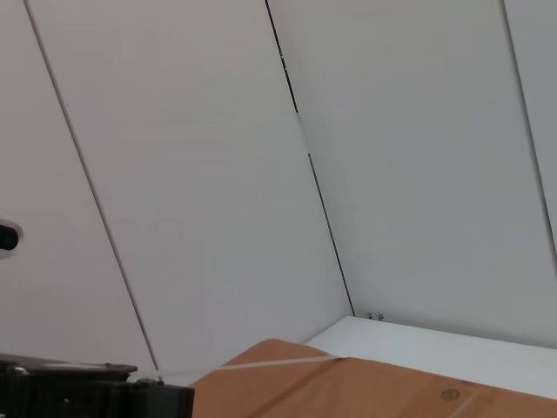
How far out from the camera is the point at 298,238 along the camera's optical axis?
102.7cm

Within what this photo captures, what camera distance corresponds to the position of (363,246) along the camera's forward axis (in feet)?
3.318

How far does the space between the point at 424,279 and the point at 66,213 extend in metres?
0.595

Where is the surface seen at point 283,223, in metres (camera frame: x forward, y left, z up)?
(1.006, 0.002, -0.025)

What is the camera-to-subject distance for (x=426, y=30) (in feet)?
2.497

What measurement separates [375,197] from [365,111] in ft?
0.505

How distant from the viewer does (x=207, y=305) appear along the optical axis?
0.913 metres

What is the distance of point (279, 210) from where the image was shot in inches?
39.46

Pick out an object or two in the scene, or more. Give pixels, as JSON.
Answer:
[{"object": "box", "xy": [366, 387]}]

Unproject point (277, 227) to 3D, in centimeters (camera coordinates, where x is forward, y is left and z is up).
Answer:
(99.7, 1.4, -3.3)

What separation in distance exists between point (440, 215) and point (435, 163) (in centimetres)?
8.7

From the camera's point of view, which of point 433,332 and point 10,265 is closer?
point 10,265

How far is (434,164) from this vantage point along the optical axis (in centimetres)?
82.5

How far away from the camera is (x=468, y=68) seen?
0.732 m

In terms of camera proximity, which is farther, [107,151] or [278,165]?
[278,165]

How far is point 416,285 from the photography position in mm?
938

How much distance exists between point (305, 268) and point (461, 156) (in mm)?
386

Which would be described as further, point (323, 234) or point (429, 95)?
point (323, 234)
